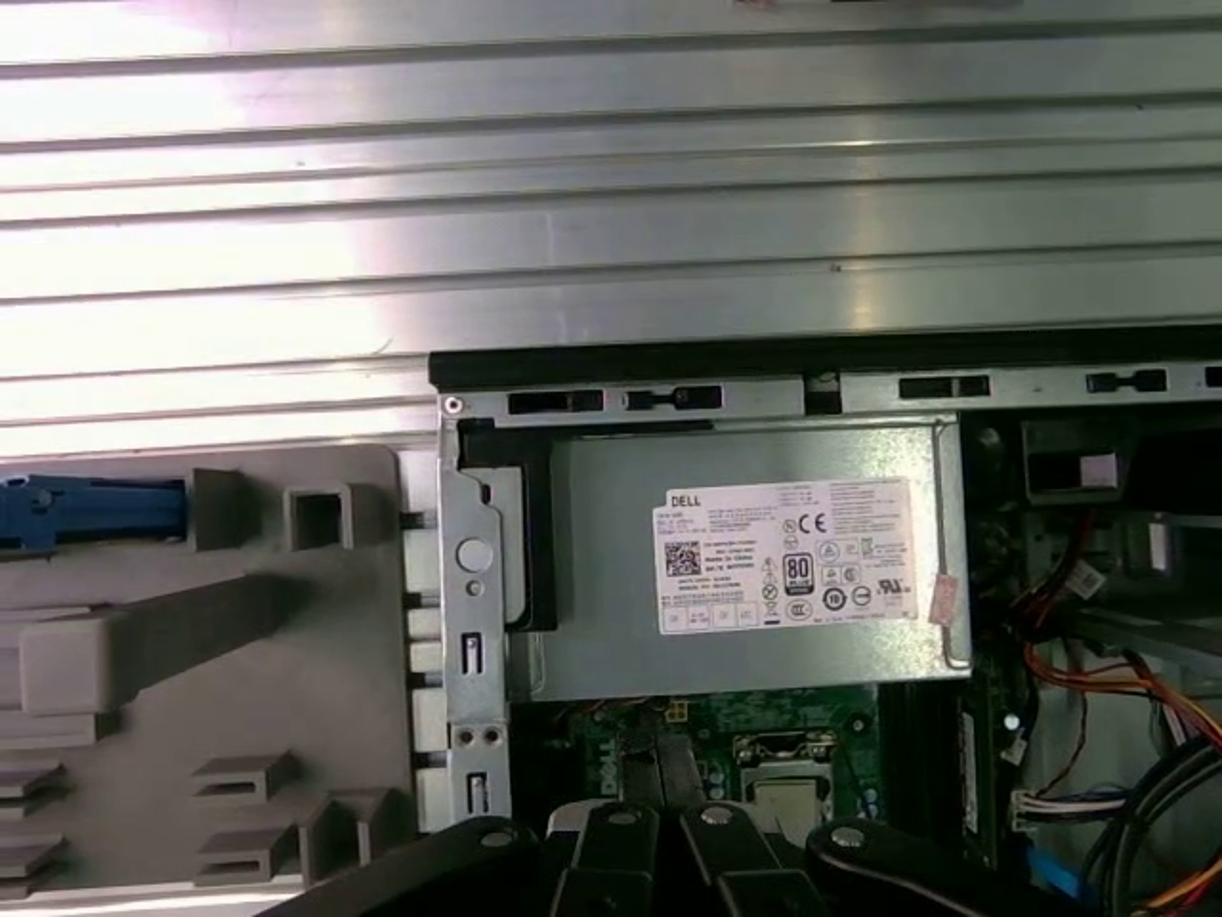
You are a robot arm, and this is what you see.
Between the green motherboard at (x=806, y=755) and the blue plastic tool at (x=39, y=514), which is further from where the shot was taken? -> The green motherboard is further.
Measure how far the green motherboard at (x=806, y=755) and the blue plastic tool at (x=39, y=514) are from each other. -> My estimate is 12.8 inches.
